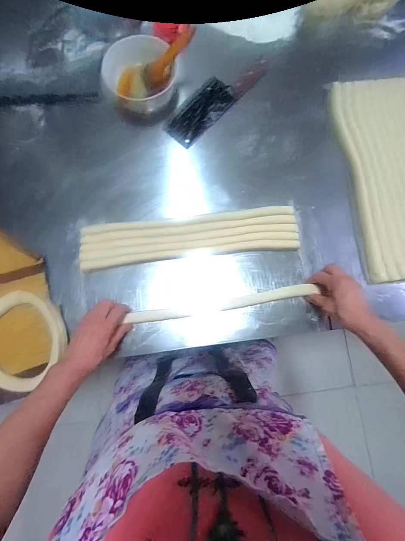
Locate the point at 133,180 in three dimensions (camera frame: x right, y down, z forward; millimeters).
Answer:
(-151, -197, 576)

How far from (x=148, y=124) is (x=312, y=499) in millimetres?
661

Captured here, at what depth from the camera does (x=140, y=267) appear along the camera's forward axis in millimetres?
543

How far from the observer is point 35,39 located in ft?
2.100

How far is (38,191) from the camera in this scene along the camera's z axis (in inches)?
22.64

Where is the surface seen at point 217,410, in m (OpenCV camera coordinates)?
(0.015, 0.144, 0.269)

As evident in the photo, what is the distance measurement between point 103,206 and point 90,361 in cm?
31.9

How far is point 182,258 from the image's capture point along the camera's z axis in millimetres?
555

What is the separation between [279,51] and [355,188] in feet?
1.311

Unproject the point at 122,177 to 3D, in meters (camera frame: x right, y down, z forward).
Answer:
(-0.176, -0.205, 0.575)

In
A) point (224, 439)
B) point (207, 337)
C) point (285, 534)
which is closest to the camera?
point (285, 534)

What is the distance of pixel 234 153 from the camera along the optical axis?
0.590 meters

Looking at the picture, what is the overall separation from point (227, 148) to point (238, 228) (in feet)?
0.645

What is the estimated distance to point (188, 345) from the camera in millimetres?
536

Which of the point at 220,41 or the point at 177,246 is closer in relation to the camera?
the point at 177,246

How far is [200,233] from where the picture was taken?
551 millimetres

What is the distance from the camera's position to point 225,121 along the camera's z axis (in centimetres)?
59.5

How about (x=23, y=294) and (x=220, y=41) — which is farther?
(x=220, y=41)

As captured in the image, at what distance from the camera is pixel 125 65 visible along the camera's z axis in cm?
55.5

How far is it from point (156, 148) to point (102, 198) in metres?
0.163

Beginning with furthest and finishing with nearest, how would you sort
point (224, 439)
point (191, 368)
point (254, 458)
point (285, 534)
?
point (191, 368) → point (224, 439) → point (254, 458) → point (285, 534)

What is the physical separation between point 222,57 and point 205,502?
832mm

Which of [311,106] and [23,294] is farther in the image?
[311,106]
